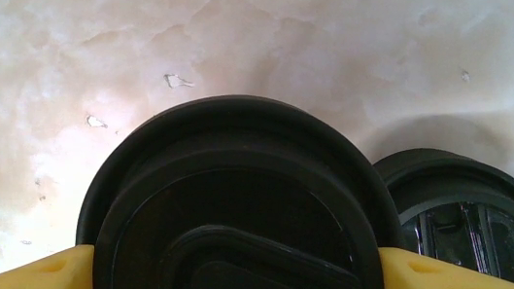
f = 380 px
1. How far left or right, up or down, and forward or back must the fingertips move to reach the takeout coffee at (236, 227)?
left by 0.1 cm, up by 1.2 cm, forward by 0.1 cm
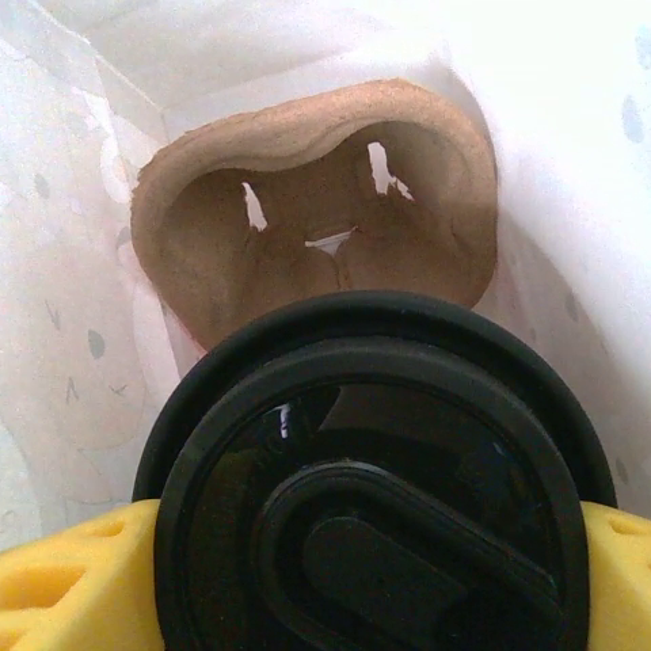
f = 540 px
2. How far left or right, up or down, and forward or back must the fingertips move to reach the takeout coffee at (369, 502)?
right by 0.0 cm, up by 1.5 cm, back by 0.8 cm
